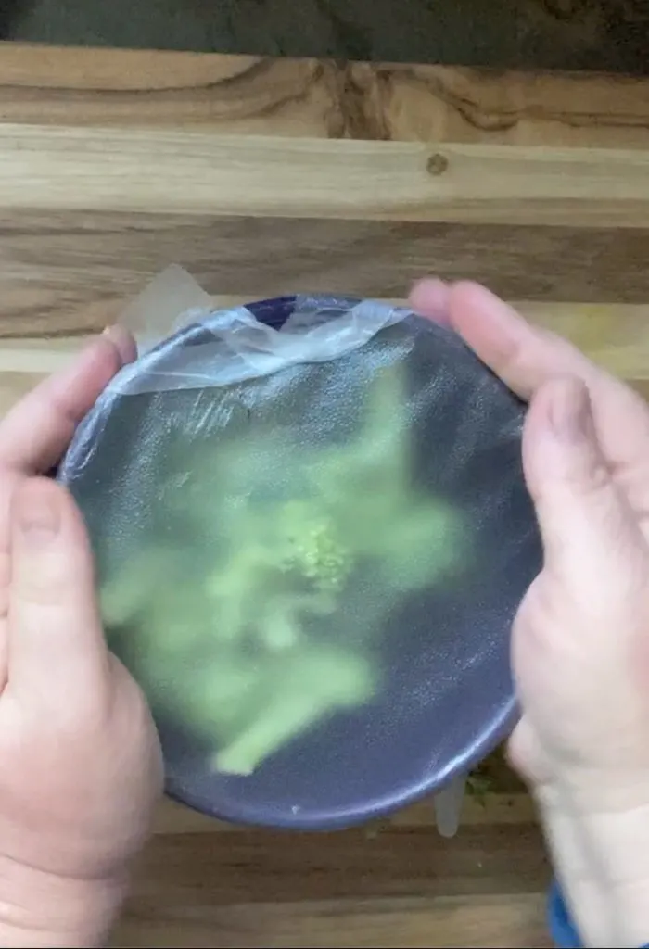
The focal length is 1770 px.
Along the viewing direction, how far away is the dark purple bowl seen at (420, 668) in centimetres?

52.6 cm

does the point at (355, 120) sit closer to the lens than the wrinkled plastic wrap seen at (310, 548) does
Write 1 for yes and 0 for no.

0

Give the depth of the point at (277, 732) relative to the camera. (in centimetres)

51.8 cm

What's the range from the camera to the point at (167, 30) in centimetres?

64.2 cm

